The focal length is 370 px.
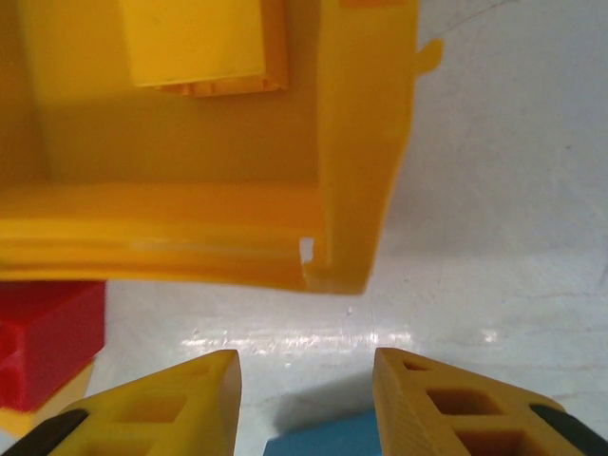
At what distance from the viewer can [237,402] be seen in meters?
0.091

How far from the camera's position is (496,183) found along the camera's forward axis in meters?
0.112

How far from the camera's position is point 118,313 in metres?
0.145

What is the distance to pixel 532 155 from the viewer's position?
4.26 inches

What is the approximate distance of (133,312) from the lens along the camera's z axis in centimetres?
14.4

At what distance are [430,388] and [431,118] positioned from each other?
7.6cm

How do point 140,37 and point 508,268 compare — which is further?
point 508,268

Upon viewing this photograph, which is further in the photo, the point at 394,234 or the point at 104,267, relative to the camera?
the point at 394,234

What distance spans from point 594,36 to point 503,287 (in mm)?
74

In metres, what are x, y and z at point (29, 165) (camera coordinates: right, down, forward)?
(-0.090, -0.021, 0.124)

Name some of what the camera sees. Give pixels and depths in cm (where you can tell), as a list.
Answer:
- red lego (47, 342): 11.7 cm
- yellow bin (351, 142)
- yellow brick (199, 43): 8.4 cm

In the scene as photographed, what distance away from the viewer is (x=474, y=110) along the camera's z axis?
0.107 meters

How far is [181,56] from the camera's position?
85mm

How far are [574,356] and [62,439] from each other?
143 millimetres

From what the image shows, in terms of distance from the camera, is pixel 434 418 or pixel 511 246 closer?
pixel 434 418

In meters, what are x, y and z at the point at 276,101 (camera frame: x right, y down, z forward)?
(-0.007, -0.039, 0.113)

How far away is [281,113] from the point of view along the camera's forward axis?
113 mm

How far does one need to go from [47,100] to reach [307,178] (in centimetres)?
9.0
